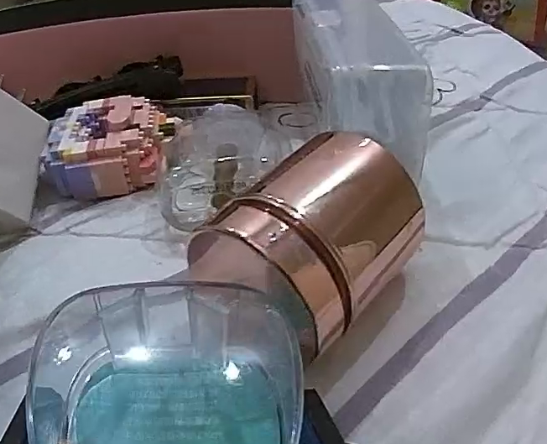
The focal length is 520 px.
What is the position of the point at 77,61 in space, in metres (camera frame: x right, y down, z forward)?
(-0.092, -0.080, 0.231)

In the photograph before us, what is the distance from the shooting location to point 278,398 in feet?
0.316

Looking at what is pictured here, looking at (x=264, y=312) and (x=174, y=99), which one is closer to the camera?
(x=264, y=312)

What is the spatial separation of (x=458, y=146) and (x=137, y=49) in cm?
15.0

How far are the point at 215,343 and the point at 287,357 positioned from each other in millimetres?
15

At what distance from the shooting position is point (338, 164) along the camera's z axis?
135mm

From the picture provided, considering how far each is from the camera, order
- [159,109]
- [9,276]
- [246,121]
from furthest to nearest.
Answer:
1. [159,109]
2. [246,121]
3. [9,276]

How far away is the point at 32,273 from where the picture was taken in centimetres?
16.0

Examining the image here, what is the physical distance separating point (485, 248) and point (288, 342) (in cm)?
9.3

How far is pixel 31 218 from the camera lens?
182 mm

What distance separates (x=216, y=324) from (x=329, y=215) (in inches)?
1.56

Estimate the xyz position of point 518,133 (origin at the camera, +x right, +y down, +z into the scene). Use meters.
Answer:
(0.116, -0.043, 0.221)

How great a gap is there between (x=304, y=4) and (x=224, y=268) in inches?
4.54

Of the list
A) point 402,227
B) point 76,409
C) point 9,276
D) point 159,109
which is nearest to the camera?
point 76,409

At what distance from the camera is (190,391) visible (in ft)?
0.311

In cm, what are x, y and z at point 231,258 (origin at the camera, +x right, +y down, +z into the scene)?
(-1.0, 0.9, 12.3)

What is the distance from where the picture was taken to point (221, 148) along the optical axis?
192 mm

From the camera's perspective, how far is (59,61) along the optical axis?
0.759 ft

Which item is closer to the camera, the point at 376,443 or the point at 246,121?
the point at 376,443

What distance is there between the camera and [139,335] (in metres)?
0.102

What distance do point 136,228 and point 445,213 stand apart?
11.0 cm

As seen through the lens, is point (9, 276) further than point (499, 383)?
Yes

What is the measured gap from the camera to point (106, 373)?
3.79 inches
